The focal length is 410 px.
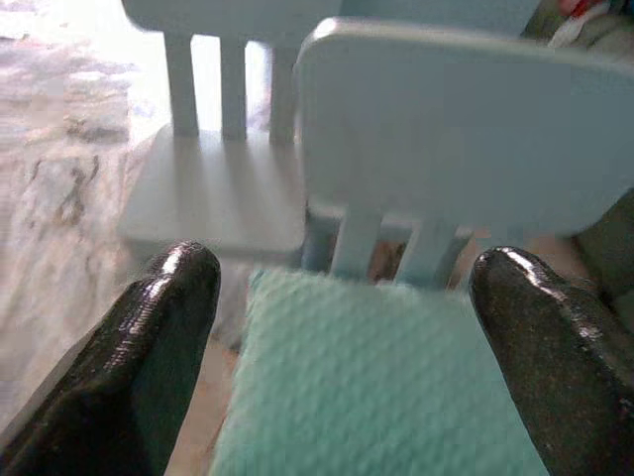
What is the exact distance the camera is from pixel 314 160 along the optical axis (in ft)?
1.345

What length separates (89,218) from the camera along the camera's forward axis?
0.966 meters

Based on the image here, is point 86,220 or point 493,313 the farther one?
point 86,220

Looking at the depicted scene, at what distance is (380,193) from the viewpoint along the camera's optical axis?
1.421 feet

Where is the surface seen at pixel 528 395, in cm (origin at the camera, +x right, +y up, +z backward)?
(4.1, -3.1, -8.0)

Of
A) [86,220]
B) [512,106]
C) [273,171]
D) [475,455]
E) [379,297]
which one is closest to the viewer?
[512,106]

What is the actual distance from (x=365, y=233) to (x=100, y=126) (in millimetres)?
1002

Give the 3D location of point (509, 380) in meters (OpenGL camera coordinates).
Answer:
(0.041, -0.031, -0.087)

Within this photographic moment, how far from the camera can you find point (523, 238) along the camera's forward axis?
0.483m

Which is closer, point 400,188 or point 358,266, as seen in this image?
point 400,188

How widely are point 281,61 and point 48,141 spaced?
2.575 feet

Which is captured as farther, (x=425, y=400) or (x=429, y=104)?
(x=425, y=400)

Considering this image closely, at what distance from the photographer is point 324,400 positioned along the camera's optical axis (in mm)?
416

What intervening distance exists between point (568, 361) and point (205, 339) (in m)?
0.074

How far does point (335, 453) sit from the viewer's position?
1.321 ft

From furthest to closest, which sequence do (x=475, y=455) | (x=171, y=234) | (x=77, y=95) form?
(x=77, y=95) → (x=171, y=234) → (x=475, y=455)

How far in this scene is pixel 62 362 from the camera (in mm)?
61

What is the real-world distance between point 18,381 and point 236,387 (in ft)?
1.933

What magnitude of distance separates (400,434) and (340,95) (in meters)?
0.337

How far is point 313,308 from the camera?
0.472 m

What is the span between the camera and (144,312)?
68mm

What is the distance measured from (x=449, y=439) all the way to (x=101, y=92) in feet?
4.371

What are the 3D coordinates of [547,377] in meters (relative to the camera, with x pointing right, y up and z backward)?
(0.042, -0.026, -0.074)
